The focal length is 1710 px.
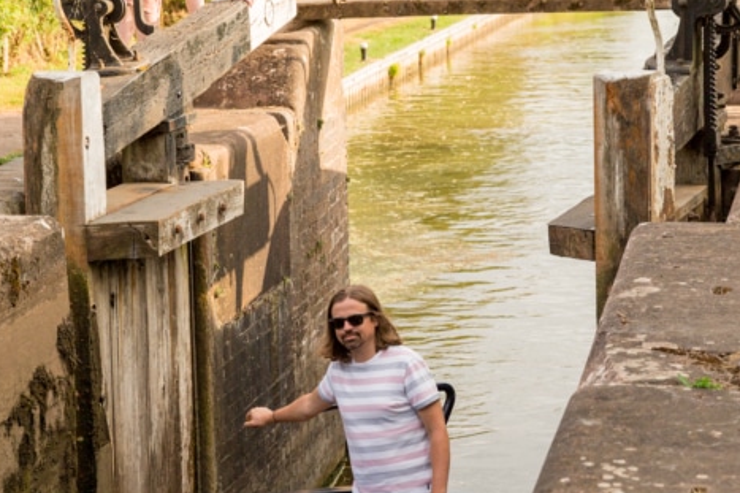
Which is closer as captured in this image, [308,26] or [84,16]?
[84,16]

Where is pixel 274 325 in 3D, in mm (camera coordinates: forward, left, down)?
(10923, 602, 501)

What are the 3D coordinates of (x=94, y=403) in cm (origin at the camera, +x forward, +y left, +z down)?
(796, 127, 72)

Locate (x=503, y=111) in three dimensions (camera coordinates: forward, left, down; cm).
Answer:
(2404, -188, -190)

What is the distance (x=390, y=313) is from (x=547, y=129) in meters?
8.89

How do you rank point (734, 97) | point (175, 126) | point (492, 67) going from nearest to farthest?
point (175, 126) → point (734, 97) → point (492, 67)

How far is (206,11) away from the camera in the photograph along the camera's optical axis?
926 cm

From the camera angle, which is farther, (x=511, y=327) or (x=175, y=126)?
(x=511, y=327)

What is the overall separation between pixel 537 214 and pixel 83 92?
1061 cm

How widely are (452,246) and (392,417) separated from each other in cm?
1062

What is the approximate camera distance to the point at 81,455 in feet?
26.1

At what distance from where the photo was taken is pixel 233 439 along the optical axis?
32.1 feet

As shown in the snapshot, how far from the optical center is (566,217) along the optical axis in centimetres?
763

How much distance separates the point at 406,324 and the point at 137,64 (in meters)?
6.03

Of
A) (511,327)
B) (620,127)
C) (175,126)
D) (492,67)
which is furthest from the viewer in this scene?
(492,67)

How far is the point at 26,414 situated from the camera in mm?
7267

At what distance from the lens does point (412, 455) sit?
596 centimetres

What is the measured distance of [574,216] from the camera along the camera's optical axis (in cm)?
763

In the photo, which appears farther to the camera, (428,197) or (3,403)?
(428,197)

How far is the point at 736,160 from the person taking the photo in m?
8.53

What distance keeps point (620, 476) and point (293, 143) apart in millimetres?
7414

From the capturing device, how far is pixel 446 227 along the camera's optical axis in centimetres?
1727

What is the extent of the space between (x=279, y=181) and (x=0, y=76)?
777cm
